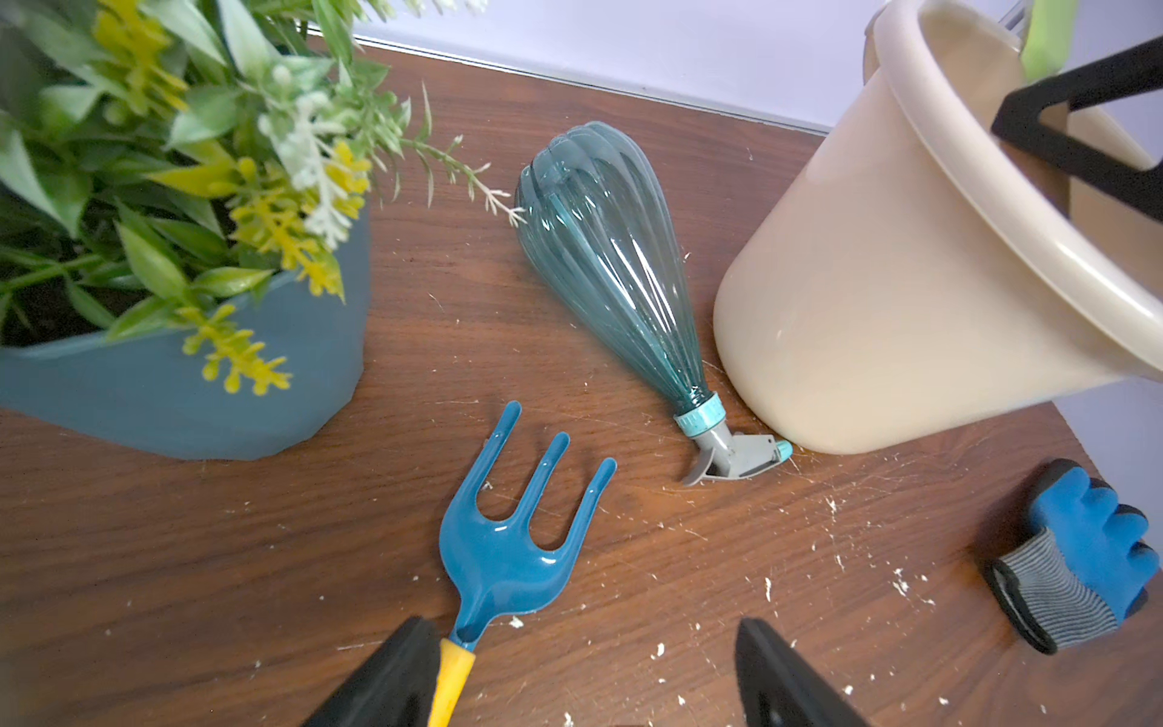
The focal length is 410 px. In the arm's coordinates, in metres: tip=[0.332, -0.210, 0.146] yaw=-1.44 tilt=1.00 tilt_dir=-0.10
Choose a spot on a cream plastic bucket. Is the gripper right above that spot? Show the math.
Cream plastic bucket: pixel (918, 304)
Where the gripper would land: (495, 624)
Offset right in the image ≈ 0.154 m
Offset up in the image ≈ 0.115 m
Image right, in the arm's axes = (cos(yaw), sin(yaw)) = (cos(-1.44), sin(-1.44)) = (0.130, -0.991)
Image up, in the arm's axes = (-sin(yaw), cos(yaw)) = (0.991, 0.130)
Move = offset right × image right + offset up × image up = 0.154 × (0.130, -0.991) + 0.115 × (0.991, 0.130) = (0.134, -0.138) m
New position = tip + move = (0.332, -0.210) + (0.134, -0.138) = (0.466, -0.348) m
Length of the move = √(0.134² + (-0.138)²) = 0.192 m
Lined up (within 0.02 m)? 0.192 ≥ 0.02, so no
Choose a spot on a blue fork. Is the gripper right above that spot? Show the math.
Blue fork: pixel (510, 577)
Where the gripper would land: (495, 624)
Offset right in the image ≈ 0.005 m
Offset up in the image ≈ 0.020 m
Image right, in the arm's axes = (cos(yaw), sin(yaw)) = (cos(-1.44), sin(-1.44)) = (0.130, -0.991)
Image up, in the arm's axes = (-sin(yaw), cos(yaw)) = (0.991, 0.130)
Move = offset right × image right + offset up × image up = 0.005 × (0.130, -0.991) + 0.020 × (0.991, 0.130) = (0.020, -0.002) m
New position = tip + move = (0.332, -0.210) + (0.020, -0.002) = (0.352, -0.212) m
Length of the move = √(0.020² + (-0.002)²) = 0.02010 m
Lined up (within 0.02 m)? 0.02010 ≥ 0.02, so no
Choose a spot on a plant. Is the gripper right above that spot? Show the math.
Plant: pixel (191, 142)
Where the gripper would land: (495, 624)
Offset right in the image ≈ -0.089 m
Offset up in the image ≈ 0.075 m
Image right, in the arm's axes = (cos(yaw), sin(yaw)) = (cos(-1.44), sin(-1.44)) = (0.130, -0.991)
Image up, in the arm's axes = (-sin(yaw), cos(yaw)) = (0.991, 0.130)
Move = offset right × image right + offset up × image up = -0.089 × (0.130, -0.991) + 0.075 × (0.991, 0.130) = (0.063, 0.098) m
New position = tip + move = (0.332, -0.210) + (0.063, 0.098) = (0.395, -0.112) m
Length of the move = √(0.063² + 0.098²) = 0.117 m
Lined up (within 0.02 m)? 0.117 ≥ 0.02, so no
